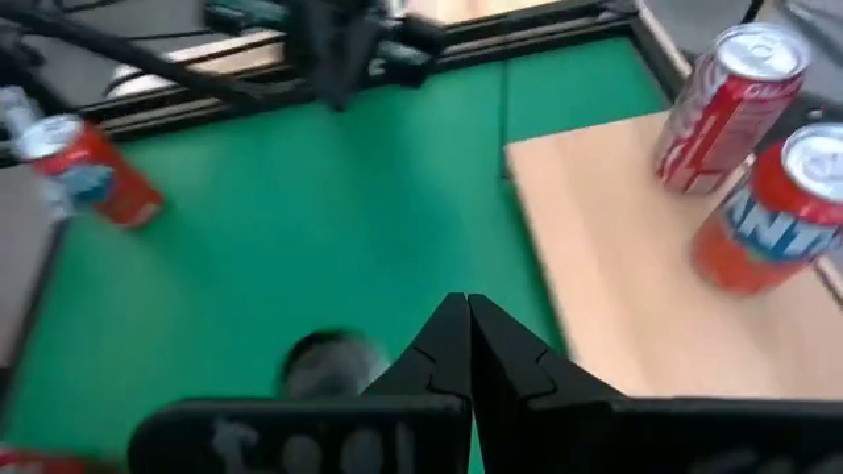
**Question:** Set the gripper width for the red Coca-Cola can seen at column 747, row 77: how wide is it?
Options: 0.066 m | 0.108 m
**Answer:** 0.066 m

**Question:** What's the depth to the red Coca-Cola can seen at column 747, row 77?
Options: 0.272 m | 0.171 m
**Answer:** 0.272 m

